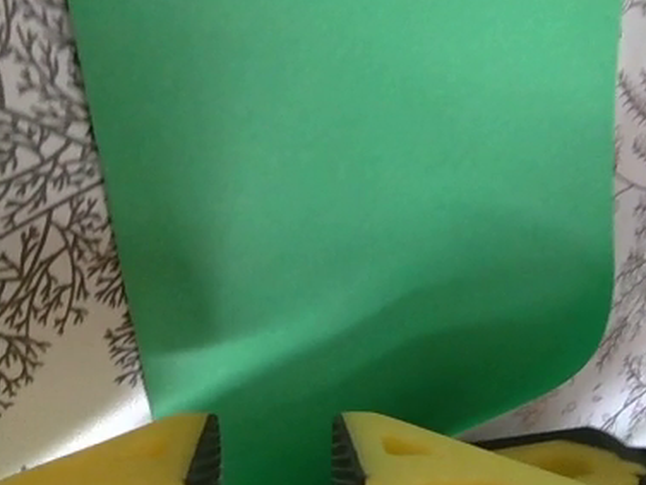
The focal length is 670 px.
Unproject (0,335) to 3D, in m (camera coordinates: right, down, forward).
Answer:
(-0.042, 0.012, 0.085)

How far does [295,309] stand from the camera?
11.5 centimetres

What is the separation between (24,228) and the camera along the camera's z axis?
82 mm

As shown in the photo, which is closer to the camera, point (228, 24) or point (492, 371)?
point (228, 24)

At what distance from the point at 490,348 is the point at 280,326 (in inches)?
2.33

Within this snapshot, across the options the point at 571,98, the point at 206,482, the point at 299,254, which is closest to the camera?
the point at 206,482

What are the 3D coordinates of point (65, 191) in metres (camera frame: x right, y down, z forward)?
(-0.033, -0.007, 0.084)

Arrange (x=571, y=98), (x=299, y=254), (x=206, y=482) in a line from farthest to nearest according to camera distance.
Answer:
(x=571, y=98), (x=299, y=254), (x=206, y=482)

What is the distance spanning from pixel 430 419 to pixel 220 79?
0.089 m

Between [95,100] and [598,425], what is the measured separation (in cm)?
19.1

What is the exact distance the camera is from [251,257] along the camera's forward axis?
0.349ft

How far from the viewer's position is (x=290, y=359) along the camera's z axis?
4.64 inches

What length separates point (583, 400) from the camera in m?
0.204

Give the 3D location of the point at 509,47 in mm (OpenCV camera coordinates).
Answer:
(36, -38, 130)

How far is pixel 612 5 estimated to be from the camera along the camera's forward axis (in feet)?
0.488

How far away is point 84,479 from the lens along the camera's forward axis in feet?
0.234

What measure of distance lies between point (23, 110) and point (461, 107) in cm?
7.9

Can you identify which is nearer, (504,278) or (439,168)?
(439,168)

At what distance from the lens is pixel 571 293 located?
6.57 inches

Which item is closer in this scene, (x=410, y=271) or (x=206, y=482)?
(x=206, y=482)

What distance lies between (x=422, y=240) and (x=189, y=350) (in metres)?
0.050

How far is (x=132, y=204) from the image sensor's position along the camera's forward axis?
0.091m

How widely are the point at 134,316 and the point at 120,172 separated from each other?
2.2cm
